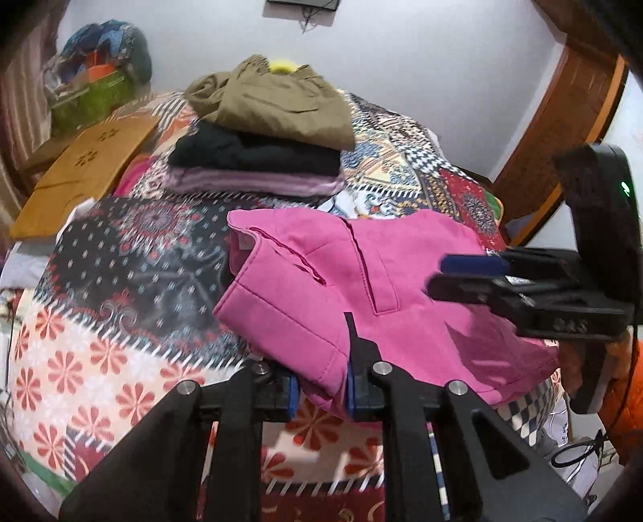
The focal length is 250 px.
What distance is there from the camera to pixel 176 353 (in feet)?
0.576

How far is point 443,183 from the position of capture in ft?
1.474

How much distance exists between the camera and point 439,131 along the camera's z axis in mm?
1652

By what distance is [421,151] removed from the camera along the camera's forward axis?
0.517m

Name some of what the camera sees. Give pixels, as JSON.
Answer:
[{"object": "brown cardboard box", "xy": [84, 169]}]

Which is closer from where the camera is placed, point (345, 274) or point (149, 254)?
point (345, 274)

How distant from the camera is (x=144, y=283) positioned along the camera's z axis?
191 mm

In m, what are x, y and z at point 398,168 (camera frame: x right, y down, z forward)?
(0.135, -0.163, 0.406)

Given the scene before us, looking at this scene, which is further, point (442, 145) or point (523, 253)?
point (442, 145)

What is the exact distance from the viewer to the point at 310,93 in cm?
33.7

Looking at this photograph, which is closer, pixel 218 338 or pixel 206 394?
pixel 206 394

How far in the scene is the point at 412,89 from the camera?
1353 mm

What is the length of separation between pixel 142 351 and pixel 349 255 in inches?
7.55

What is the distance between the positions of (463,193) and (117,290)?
605mm

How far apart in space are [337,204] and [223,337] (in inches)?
9.01

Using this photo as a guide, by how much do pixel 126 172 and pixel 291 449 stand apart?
64.5 centimetres

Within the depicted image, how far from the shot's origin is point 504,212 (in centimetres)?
182.6

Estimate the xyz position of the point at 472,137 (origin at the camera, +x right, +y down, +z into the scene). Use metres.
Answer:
(1.304, -1.066, 1.676)
